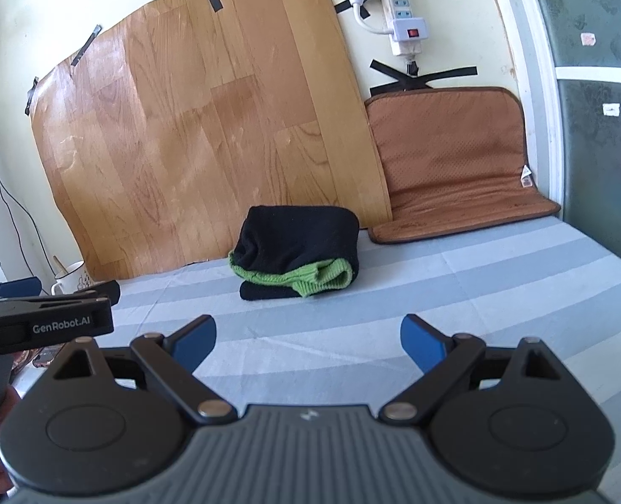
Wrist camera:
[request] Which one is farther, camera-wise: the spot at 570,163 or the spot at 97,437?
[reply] The spot at 570,163 is more distant.
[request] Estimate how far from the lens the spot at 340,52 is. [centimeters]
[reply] It's 47.3 centimetres away.
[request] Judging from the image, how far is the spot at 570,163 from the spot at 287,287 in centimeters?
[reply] Approximately 56.6 centimetres.
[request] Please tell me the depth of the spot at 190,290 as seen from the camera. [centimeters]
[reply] It's 52.5 centimetres away.
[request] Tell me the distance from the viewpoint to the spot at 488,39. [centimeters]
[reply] 44.8 centimetres or so.
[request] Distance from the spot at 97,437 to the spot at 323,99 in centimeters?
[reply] Around 56.5 centimetres.
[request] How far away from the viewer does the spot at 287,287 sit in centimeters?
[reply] Its depth is about 42.2 centimetres.
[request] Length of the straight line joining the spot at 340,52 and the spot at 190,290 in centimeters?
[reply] It's about 49.8 centimetres.
